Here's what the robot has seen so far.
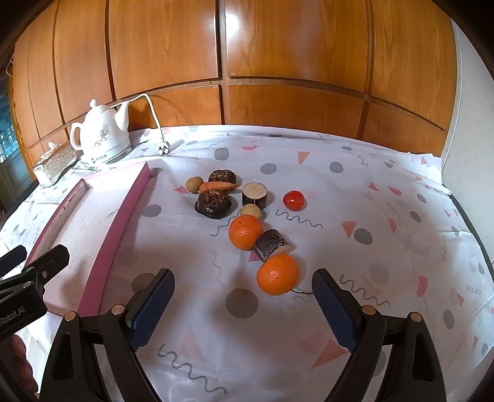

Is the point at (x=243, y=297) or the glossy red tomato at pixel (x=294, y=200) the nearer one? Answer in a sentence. Between the point at (x=243, y=297) and the glossy red tomato at pixel (x=294, y=200), the lens is nearest to the point at (x=243, y=297).
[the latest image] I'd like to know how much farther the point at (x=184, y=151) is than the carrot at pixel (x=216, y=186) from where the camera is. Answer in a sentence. From the viewpoint, the point at (x=184, y=151) is farther than the carrot at pixel (x=216, y=186) by approximately 12.9 centimeters.
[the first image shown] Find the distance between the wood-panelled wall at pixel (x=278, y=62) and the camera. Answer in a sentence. The camera is separated from the wood-panelled wall at pixel (x=278, y=62) by 34.2 centimeters.
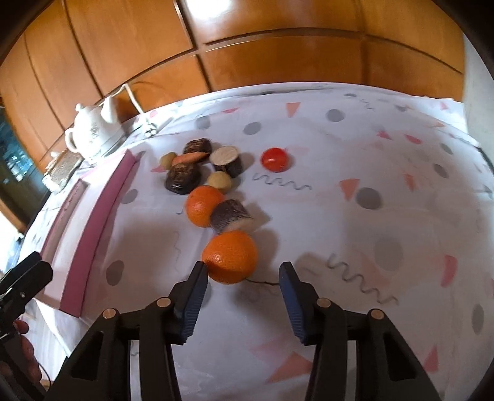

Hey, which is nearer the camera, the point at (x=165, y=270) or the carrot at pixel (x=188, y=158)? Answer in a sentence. Between the carrot at pixel (x=188, y=158) and the point at (x=165, y=270), the nearer to the camera turns out to be the point at (x=165, y=270).
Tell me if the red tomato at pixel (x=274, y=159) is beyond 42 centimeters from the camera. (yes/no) No.
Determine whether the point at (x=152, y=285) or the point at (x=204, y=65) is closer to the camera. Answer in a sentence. Comparing the point at (x=152, y=285) with the point at (x=204, y=65), the nearer to the camera is the point at (x=152, y=285).
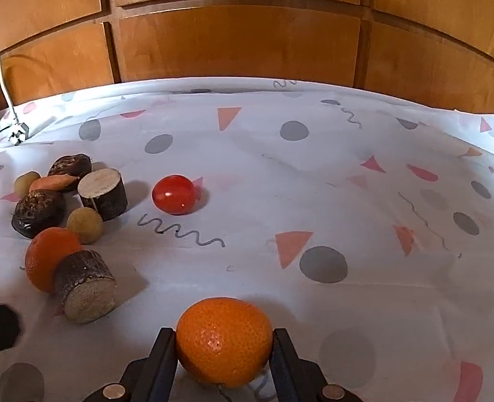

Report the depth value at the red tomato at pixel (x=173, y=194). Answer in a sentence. From the look of it, the red tomato at pixel (x=173, y=194) is 19.8 centimeters from the camera.
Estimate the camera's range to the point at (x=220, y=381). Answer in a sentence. Looking through the camera, the point at (x=220, y=381) is about 9.2 centimeters away.
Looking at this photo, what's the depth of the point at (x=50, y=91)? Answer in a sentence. The point at (x=50, y=91) appears at a camera distance of 42.5 centimeters.
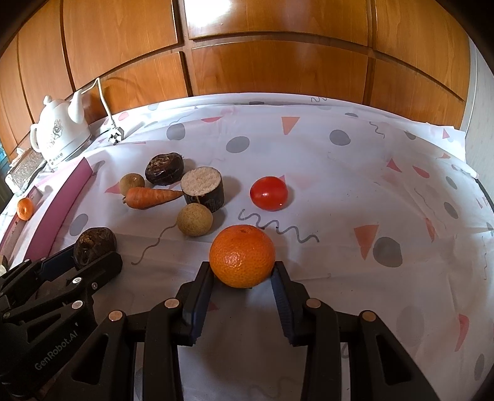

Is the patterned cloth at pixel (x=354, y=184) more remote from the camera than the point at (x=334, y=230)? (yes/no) Yes.
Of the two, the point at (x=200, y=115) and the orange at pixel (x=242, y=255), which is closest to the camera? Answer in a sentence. Between the orange at pixel (x=242, y=255) and the point at (x=200, y=115), the nearer to the camera turns out to be the orange at pixel (x=242, y=255).
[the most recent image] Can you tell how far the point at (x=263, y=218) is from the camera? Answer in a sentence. The point at (x=263, y=218) lies at roughly 15.4 centimeters from the camera.
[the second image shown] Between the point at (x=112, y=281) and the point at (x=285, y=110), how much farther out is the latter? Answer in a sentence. Seen from the camera, the point at (x=285, y=110) lies further off than the point at (x=112, y=281) by about 11.3 centimeters.
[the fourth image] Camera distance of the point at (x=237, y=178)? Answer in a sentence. Looking through the camera, the point at (x=237, y=178) is about 19.0 centimeters away.
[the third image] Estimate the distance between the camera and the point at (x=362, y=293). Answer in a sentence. The range from the camera to the point at (x=362, y=293) is 15.3 centimeters.
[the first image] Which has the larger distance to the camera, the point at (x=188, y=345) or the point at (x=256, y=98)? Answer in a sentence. Measured from the camera, the farther of the point at (x=188, y=345) and the point at (x=256, y=98) is the point at (x=256, y=98).
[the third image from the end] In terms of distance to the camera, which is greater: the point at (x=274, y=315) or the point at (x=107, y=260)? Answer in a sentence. Looking at the point at (x=274, y=315) and the point at (x=107, y=260), the one further back is the point at (x=107, y=260).
